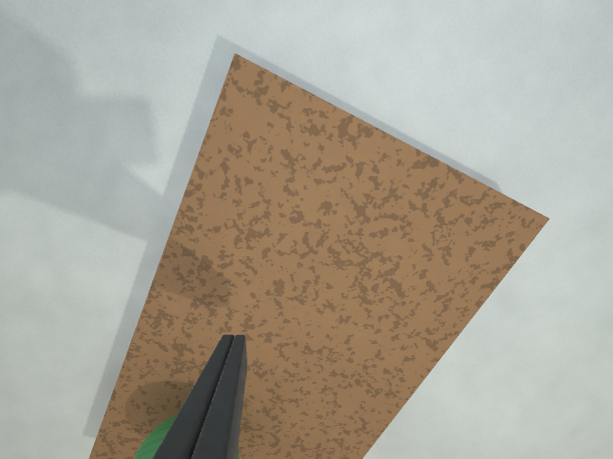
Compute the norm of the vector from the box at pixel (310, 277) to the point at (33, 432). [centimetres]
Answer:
19.0
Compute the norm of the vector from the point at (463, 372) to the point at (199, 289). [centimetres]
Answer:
14.1
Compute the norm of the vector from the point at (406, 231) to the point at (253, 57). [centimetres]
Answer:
8.2
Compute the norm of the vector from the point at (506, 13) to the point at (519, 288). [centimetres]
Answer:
11.4
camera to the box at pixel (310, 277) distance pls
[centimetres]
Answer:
11.5
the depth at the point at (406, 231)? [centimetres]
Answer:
10.9
